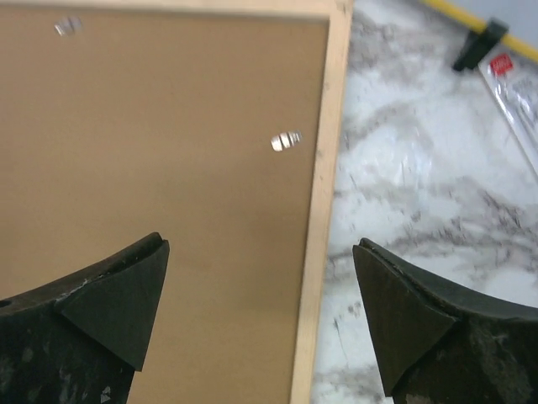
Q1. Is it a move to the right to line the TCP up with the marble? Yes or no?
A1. yes

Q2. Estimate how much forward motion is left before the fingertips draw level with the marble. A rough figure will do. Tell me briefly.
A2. I'd say 0.09 m.

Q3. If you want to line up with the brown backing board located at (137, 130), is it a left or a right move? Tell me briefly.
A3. Left, judging by the image.

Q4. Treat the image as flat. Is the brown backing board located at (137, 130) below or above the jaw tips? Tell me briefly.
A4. In the image, the brown backing board located at (137, 130) is above the jaw tips.

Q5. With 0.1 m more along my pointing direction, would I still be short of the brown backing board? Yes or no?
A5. yes

